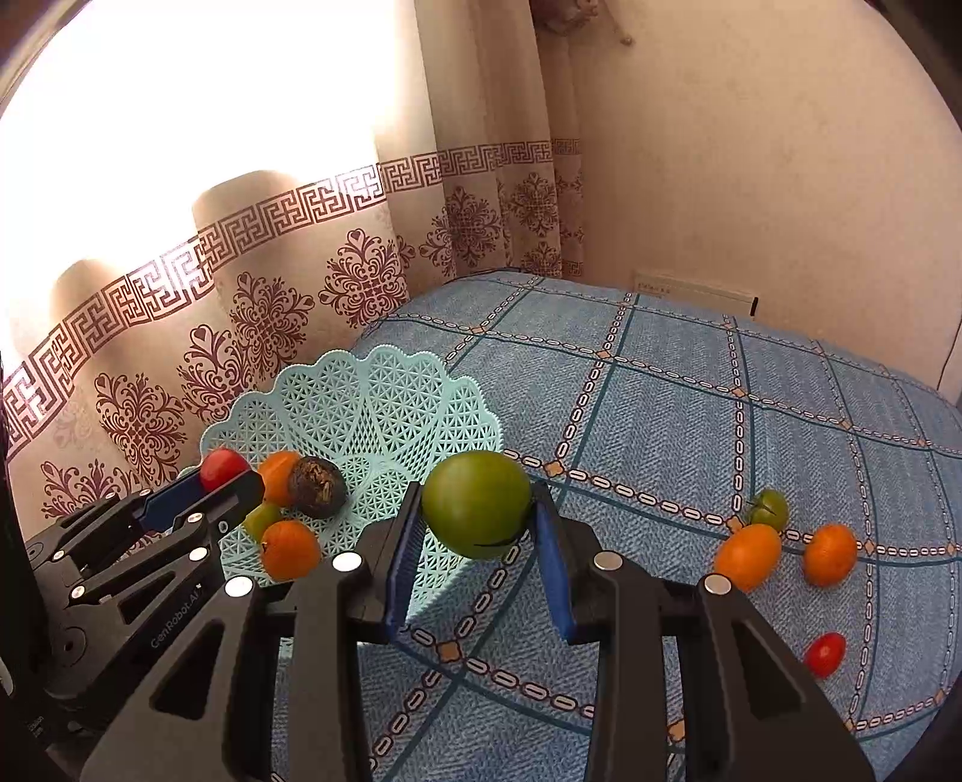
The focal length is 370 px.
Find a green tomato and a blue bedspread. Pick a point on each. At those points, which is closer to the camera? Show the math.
Green tomato: pixel (475, 498), depth: about 10.1 cm
Blue bedspread: pixel (656, 414), depth: about 25.3 cm
Compare the depths: 10.1 < 25.3
Closer to the camera: green tomato
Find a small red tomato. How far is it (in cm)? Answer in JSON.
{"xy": [222, 465], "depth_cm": 14.6}
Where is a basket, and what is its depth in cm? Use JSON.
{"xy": [389, 414], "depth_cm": 26.4}
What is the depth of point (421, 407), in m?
0.253
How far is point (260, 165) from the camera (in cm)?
30.0
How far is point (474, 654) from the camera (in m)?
0.151
